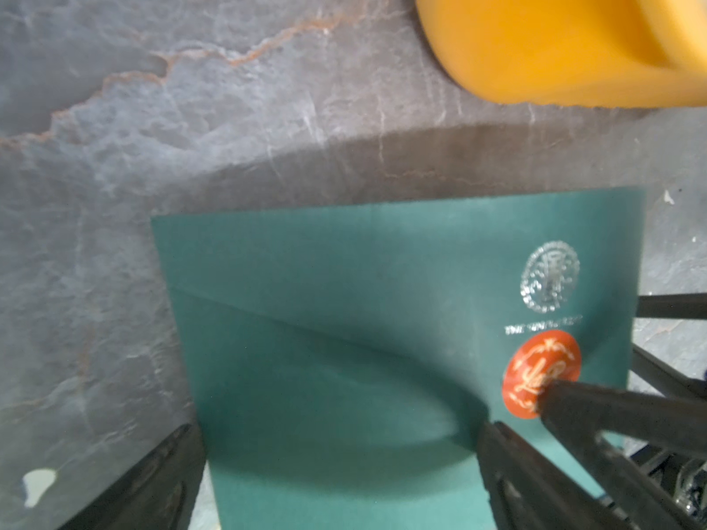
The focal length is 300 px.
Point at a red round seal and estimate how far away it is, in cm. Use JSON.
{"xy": [538, 372], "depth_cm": 9.9}
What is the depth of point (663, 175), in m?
0.183
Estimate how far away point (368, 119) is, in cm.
10.1
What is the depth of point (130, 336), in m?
0.084
